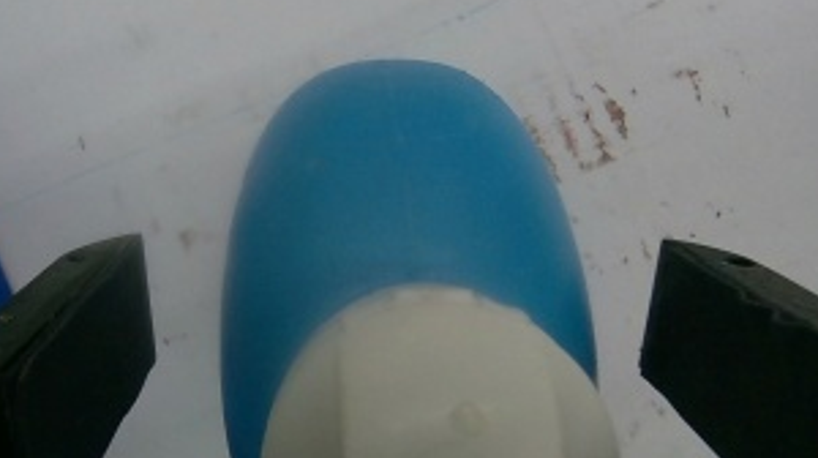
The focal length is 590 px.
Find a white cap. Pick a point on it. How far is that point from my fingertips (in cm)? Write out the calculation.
Where the fingertips would meet: pixel (386, 263), depth: about 11.4 cm
White cap: pixel (443, 443), depth: about 4.7 cm
Forward = object depth - fingertip depth = 4.7 - 11.4 = -6.7 cm
Right of the fingertips: about -0.1 cm
Down from the fingertips: about 1.0 cm
Distance = sqrt(forward^2 + right^2 + down^2) = sqrt((-6.7)^2 + (-0.1)^2 + 1.0^2) = 6.8 cm
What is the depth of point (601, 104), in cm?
23.7
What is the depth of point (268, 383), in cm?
6.9
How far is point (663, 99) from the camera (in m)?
0.237
